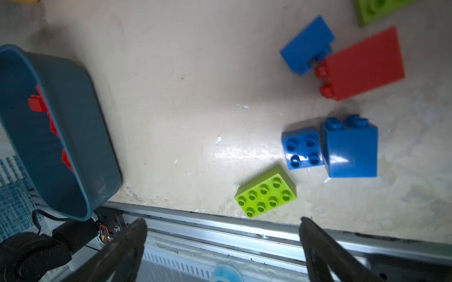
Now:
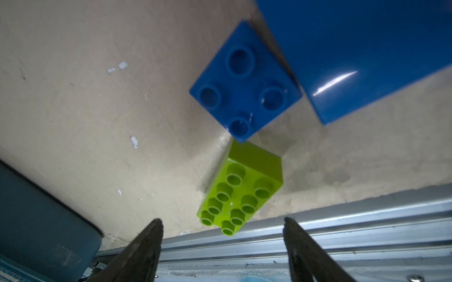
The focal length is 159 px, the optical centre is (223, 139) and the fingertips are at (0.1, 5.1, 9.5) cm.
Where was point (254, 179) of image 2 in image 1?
[283, 189]
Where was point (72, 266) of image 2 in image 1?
[100, 196]
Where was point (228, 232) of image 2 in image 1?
[249, 214]
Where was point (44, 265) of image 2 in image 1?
[90, 184]
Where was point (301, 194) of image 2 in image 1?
[296, 212]
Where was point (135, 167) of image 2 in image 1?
[205, 152]
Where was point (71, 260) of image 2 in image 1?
[102, 192]
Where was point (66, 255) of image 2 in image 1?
[102, 186]
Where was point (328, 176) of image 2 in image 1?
[314, 207]
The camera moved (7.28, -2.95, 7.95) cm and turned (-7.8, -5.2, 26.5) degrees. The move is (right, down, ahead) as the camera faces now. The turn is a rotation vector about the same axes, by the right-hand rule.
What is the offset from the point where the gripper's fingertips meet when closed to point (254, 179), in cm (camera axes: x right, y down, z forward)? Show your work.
Same point in image 1: (283, 189)
Lens distortion: small
Corrected for the turn = (283, 189) rotated by (7.8, 5.2, -26.5) degrees = (310, 133)
Disparity in x = 310 - 254 = 56 px
Pixels from centre = 310 - 223 = 87 px
Depth = (focal length * move right - pixels from centre * move ahead) / disparity = (159 * 7.28 - 87 * 7.95) / 56 = (1157.52 - 691.65) / 56 = 465.87 / 56 = 8.3 cm
Right of the camera = (x - centre x) * depth / focal length = (254 - 223) * 8.3 / 159 = 1.6 cm
Down from the camera = (y - centre y) * depth / focal length = (179 - 139) * 8.3 / 159 = 2.1 cm
From the fingertips = (right, down, depth) - fingertips = (1.6, 2.1, 8.3) - (0.1, 5.1, 9.5) = (1.5, -3.0, -1.2) cm
Would the fingertips close on that exact spot? no
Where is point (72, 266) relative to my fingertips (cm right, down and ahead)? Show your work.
Same point in image 1: (100, 196)
Lens distortion: small
Corrected for the turn = (100, 196) rotated by (7.8, 5.2, -26.5) degrees = (156, 211)
Disparity in x = 156 - 72 = 84 px
Pixels from centre = 156 - 223 = -67 px
Depth = (focal length * move right - pixels from centre * move ahead) / disparity = (159 * 7.28 - (-67) * 7.95) / 84 = (1157.52 - (-532.65)) / 84 = 1690.17 / 84 = 20.1 cm
Right of the camera ~ -19.1 cm
Down from the camera ~ 15.0 cm
From the fingertips = (right, down, depth) - fingertips = (-19.1, 15.0, 20.1) - (0.1, 5.1, 9.5) = (-19.2, 9.9, 10.6) cm
Would the fingertips close on that exact spot? no
